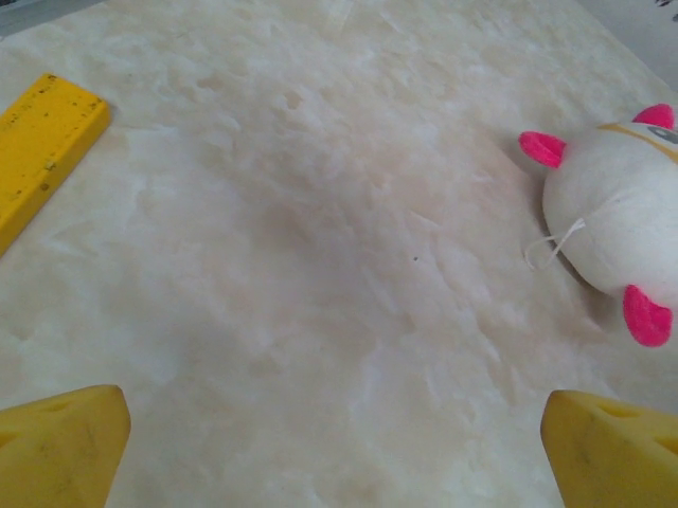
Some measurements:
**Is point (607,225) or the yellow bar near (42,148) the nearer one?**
The yellow bar near (42,148).

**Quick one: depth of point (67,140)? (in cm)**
18.0 cm.

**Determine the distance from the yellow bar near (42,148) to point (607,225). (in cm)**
28.1 cm.

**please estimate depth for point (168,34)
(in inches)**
9.3 in.

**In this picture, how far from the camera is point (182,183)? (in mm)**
207 mm.

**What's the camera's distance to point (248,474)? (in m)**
0.169 m.

